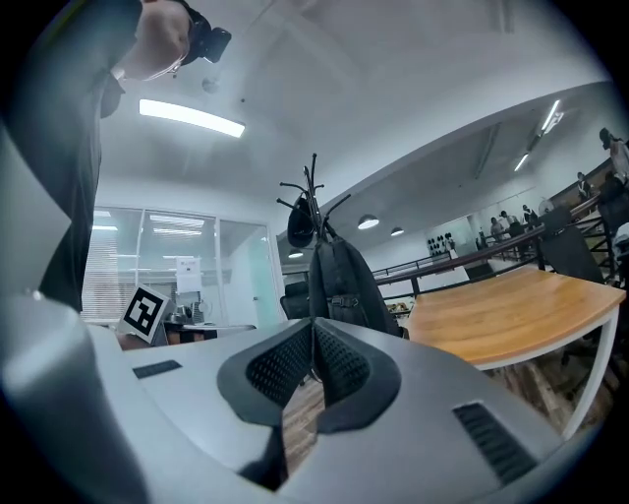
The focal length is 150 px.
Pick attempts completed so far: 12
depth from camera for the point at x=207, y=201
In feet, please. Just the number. 6.4
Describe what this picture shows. A wide-angle view from a gripper shows an office-like room with a wooden-topped table, a black coat stand with a bag hanging on it, glass partitions, a person close by on the left and more people in the background.
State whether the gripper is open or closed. Closed, with the tips together
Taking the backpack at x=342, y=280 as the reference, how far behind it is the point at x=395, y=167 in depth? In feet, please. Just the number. 3.0
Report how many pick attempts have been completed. 12 pick attempts
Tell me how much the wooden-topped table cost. I can't tell the table's price from a photo.
